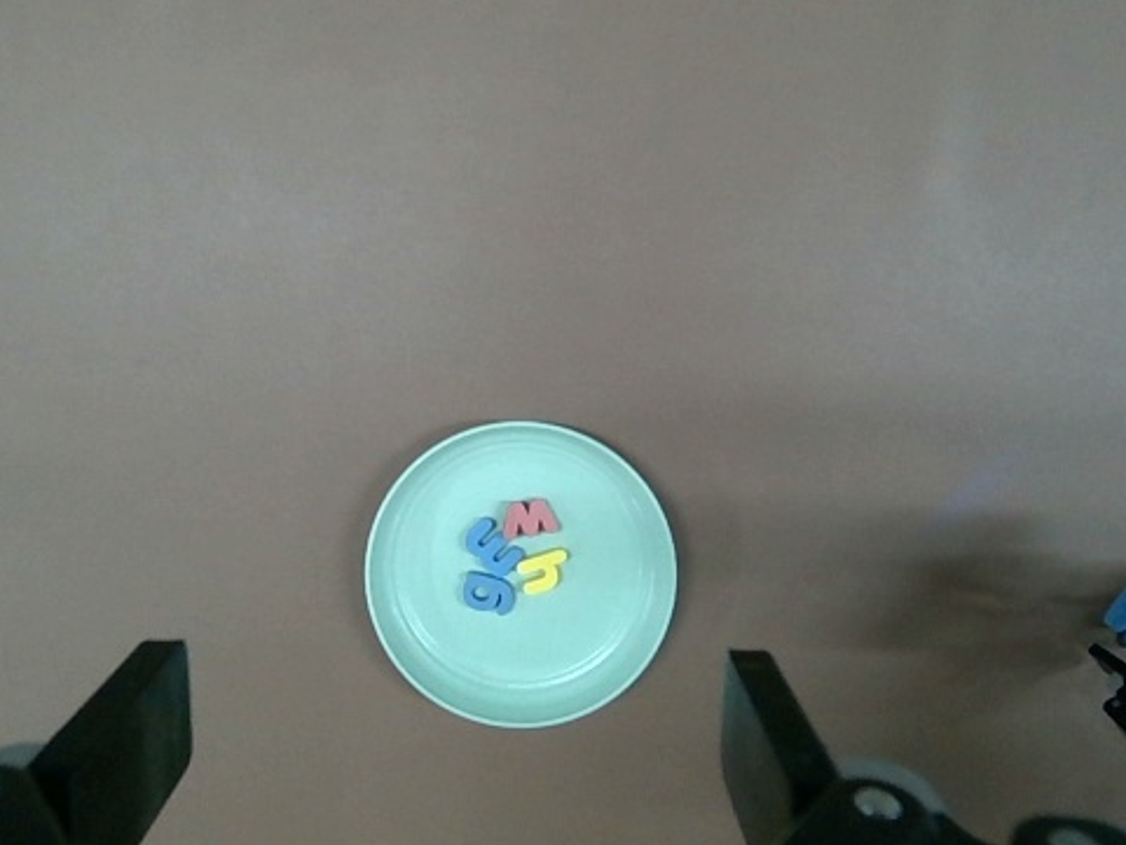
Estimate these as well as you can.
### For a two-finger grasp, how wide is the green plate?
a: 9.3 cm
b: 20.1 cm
b

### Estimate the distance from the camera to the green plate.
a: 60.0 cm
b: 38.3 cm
a

